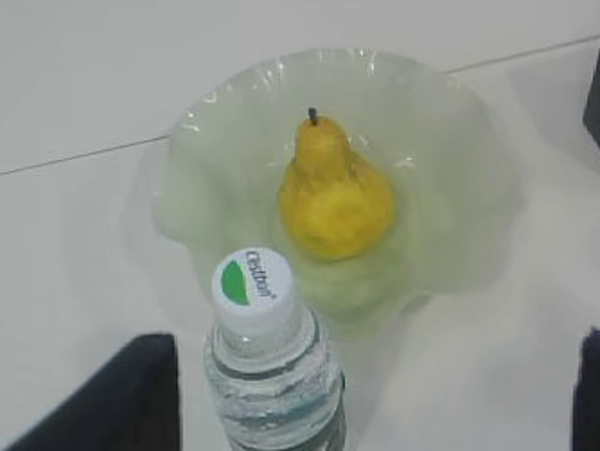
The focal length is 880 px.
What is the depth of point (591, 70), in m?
0.656
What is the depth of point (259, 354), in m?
0.348
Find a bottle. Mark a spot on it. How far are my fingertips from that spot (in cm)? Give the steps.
Where the fingertips would meet: at (376, 395), depth: about 12.0 cm
Bottle: at (273, 378), depth: about 36.1 cm
Forward = object depth - fingertip depth = 36.1 - 12.0 = 24.1 cm
Right of the fingertips: about -3.8 cm
Down from the fingertips: about 5.6 cm
Total distance = sqrt(forward^2 + right^2 + down^2) = sqrt(24.1^2 + (-3.8)^2 + 5.6^2) = 25.0 cm
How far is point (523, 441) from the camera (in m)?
0.478
